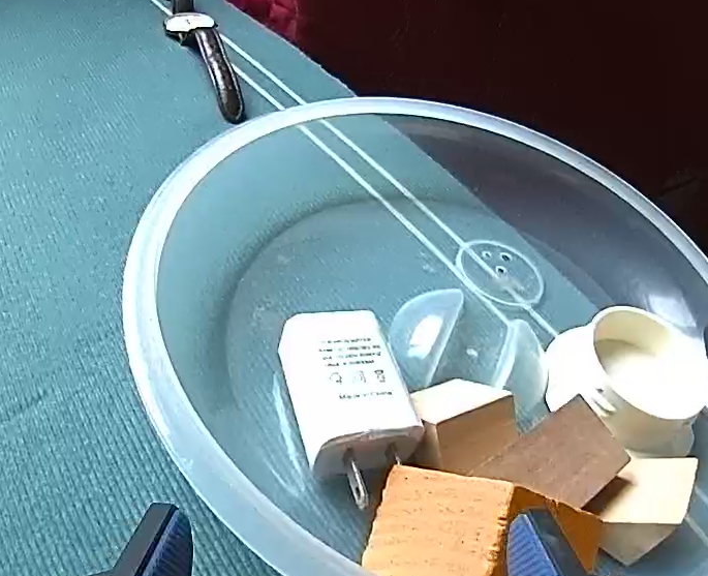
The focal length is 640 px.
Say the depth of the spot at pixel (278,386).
Approximately 194 mm.

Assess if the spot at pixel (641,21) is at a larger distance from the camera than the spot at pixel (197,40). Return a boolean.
true

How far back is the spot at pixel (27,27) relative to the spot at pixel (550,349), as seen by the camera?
Something like 106 mm.

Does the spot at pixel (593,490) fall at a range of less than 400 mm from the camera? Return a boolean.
true

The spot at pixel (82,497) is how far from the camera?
About 153 mm from the camera.

